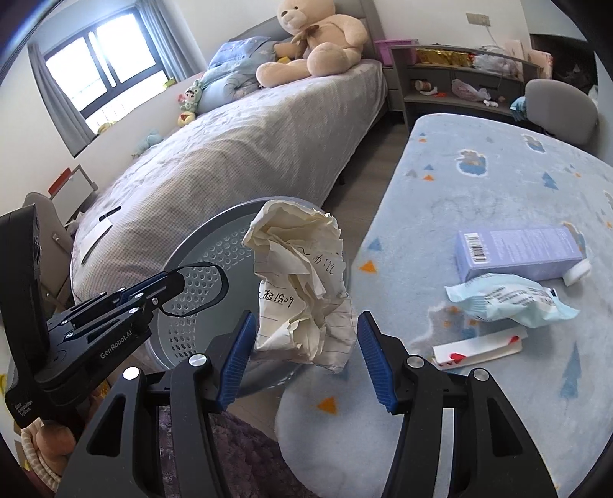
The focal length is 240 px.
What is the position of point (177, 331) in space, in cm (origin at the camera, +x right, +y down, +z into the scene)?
(-18.1, 10.4, 28.2)

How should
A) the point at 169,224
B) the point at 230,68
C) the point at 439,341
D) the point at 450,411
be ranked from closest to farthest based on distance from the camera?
the point at 450,411 < the point at 439,341 < the point at 169,224 < the point at 230,68

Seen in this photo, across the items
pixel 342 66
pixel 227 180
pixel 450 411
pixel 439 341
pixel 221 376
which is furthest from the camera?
pixel 342 66

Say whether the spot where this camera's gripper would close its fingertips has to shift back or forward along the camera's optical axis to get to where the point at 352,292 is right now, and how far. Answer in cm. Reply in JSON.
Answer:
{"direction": "forward", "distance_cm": 8.5}

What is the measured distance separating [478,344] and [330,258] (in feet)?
0.448

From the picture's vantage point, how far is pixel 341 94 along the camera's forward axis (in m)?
0.828

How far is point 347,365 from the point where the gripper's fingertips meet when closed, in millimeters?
73

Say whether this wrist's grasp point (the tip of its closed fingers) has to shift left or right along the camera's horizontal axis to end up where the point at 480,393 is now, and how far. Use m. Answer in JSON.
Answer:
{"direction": "right", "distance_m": 0.055}

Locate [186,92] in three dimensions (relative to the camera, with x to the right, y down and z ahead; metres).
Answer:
(-0.919, -1.249, 1.288)

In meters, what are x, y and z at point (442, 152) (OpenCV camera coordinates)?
(0.224, -0.172, 0.315)

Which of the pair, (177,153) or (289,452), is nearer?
(289,452)

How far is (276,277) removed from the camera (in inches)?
4.10

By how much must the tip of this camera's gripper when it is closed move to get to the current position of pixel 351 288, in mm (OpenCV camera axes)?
(41, -7, 89)

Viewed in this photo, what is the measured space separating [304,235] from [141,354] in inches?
21.09

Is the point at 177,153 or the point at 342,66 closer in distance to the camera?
the point at 177,153

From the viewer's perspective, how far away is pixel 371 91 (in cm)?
103.0

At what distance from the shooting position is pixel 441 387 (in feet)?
0.190

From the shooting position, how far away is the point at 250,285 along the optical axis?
41.3 centimetres

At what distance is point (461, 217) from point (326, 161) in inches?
27.95

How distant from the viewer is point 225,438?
0.212 meters

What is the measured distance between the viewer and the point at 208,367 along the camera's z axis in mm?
71

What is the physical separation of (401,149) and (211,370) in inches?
54.68

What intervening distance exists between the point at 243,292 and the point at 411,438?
1.292ft

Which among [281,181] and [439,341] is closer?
[439,341]

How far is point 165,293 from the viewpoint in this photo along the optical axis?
0.154 metres

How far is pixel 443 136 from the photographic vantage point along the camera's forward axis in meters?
0.347

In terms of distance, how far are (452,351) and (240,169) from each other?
1.924 feet
